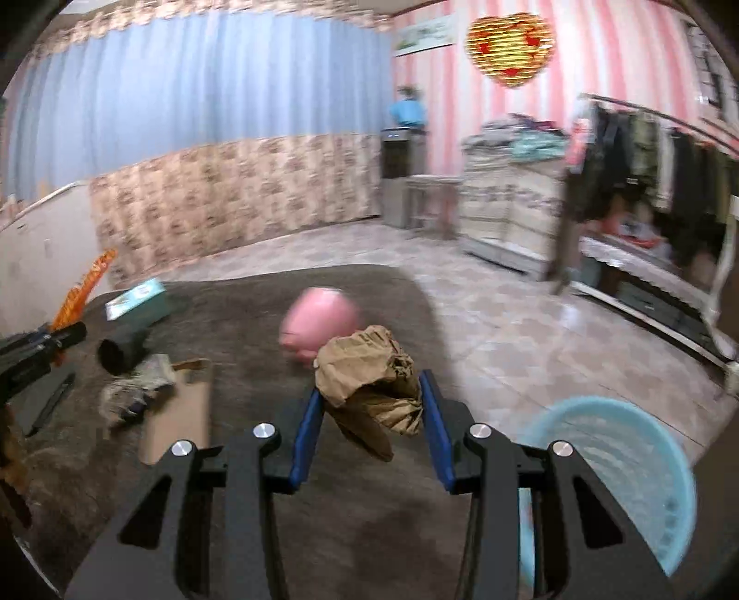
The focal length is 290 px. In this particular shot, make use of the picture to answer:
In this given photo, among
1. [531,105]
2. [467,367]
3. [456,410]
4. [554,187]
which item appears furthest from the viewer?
[531,105]

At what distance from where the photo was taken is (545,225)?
4.940ft

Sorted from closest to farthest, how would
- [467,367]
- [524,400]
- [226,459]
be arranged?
[226,459], [524,400], [467,367]

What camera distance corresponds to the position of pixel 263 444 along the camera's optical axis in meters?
0.066

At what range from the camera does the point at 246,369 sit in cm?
29.4

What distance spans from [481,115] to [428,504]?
2.651 meters

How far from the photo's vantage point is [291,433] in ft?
0.246

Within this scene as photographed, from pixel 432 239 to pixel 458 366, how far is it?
1648 millimetres

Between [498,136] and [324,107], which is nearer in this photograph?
[498,136]

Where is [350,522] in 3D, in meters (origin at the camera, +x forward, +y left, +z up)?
(0.154, 0.014, -0.152)

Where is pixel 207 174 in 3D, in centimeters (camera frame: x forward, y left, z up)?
(184.0, 131.7, 102.7)

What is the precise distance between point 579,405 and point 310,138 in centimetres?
271.3

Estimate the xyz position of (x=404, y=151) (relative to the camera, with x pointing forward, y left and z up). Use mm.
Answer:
(2419, -311, 1431)

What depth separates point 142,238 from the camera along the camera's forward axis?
1.691 m

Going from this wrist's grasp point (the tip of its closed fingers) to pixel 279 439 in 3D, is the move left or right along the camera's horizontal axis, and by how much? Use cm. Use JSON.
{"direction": "left", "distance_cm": 2.7}

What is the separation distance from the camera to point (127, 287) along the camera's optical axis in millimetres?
1625

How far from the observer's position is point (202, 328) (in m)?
0.357

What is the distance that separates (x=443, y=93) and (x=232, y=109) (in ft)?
6.228

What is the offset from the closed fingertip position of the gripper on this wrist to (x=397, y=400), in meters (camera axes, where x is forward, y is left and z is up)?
(-0.026, -0.009, 0.000)

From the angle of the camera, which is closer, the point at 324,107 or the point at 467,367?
the point at 467,367

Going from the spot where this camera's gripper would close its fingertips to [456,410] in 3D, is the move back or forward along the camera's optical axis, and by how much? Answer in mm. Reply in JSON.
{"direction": "back", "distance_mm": 42}

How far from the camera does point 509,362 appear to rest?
3.348ft

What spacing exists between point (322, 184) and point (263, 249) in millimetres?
883

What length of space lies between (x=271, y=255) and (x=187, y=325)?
1.867m

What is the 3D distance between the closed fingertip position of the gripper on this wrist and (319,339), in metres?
0.160

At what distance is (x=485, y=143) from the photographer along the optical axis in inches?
62.88

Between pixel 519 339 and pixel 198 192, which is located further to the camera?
pixel 198 192
